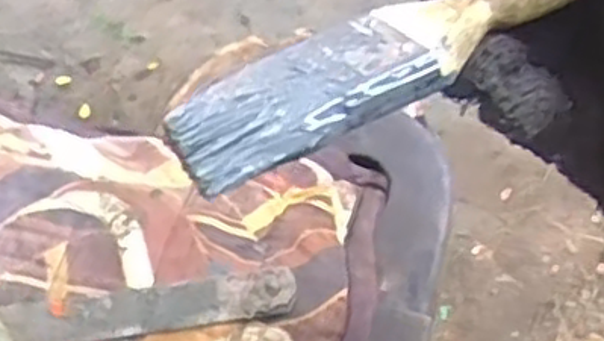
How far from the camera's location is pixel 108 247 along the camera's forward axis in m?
0.468

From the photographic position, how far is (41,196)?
19.15 inches

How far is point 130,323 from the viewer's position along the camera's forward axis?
449mm

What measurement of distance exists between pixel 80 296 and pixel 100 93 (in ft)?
3.726

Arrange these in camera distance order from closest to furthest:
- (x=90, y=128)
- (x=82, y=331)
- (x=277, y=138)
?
(x=277, y=138), (x=82, y=331), (x=90, y=128)

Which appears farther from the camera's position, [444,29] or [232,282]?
[232,282]

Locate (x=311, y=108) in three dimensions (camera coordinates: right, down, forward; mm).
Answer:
(2, -16, 241)

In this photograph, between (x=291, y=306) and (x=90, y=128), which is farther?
(x=90, y=128)

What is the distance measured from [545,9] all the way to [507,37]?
13 millimetres

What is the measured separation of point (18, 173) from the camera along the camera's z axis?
1.623ft

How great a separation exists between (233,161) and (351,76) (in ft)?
0.127

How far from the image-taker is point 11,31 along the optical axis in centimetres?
151.3

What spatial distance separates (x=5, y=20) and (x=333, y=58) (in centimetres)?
136.4

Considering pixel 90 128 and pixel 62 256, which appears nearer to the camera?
pixel 62 256

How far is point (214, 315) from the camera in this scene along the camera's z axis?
1.478 feet

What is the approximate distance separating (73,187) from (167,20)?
3.569 ft

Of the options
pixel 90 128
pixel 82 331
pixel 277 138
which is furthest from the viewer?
pixel 90 128

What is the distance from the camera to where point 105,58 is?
1550 mm

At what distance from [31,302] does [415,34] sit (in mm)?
277

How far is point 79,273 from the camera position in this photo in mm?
463

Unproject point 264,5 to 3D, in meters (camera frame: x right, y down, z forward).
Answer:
(-0.064, -0.281, 1.589)

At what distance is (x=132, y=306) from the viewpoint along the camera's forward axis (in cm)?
45.4

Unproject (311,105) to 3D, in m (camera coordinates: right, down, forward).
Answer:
(0.002, -0.017, 0.242)
